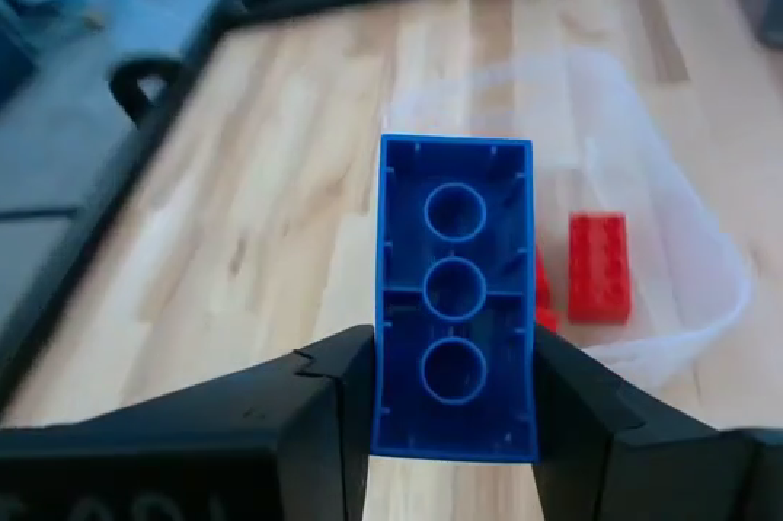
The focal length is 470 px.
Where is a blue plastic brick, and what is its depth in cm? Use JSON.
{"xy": [456, 249], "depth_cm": 10.3}
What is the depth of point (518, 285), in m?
0.098
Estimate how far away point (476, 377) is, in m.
0.092
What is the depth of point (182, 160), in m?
0.466
